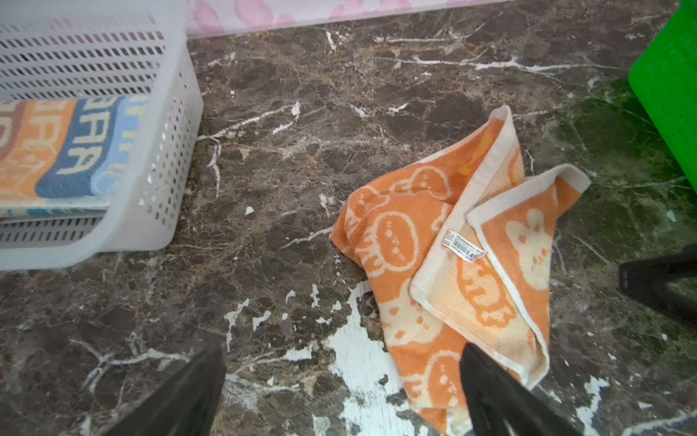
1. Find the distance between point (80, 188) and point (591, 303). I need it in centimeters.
About 50.4 cm apart.
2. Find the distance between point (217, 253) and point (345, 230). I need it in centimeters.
About 13.9 cm apart.
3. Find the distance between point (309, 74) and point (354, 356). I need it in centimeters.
About 33.6 cm apart.
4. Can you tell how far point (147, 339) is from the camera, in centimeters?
Point (147, 339) sits about 23.6 cm away.
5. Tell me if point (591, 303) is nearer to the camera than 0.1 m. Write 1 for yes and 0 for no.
0
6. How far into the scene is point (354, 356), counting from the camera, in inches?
The camera is 8.8 in from point (354, 356).
